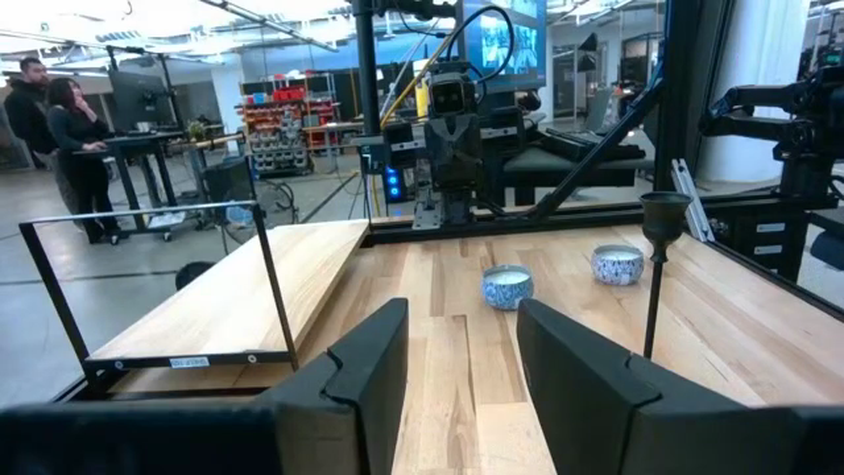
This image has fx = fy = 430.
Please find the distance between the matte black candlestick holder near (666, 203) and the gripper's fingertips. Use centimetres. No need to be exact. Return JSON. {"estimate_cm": 21}
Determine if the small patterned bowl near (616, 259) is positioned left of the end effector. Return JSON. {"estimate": false}
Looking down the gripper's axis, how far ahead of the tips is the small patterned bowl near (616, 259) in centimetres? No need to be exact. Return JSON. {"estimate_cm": 30}
